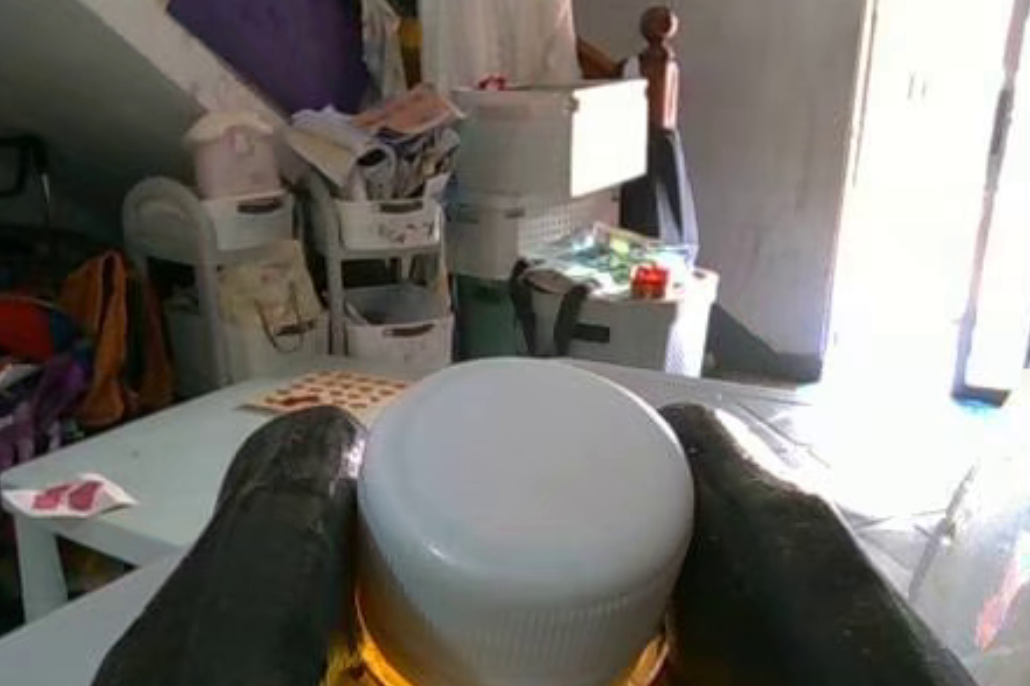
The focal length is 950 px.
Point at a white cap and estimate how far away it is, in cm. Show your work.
Location: (524, 486)
Edges: (365, 537), (687, 537)
Apparent size = 687 - 365 = 322 px
Actual size ≈ 2.6 cm
Distance = focal length × actual size / apparent size = 950 × 2.6 / 322 = 7.7 cm
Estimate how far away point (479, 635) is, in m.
0.072
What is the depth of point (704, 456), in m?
0.083
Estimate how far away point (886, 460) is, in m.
0.602
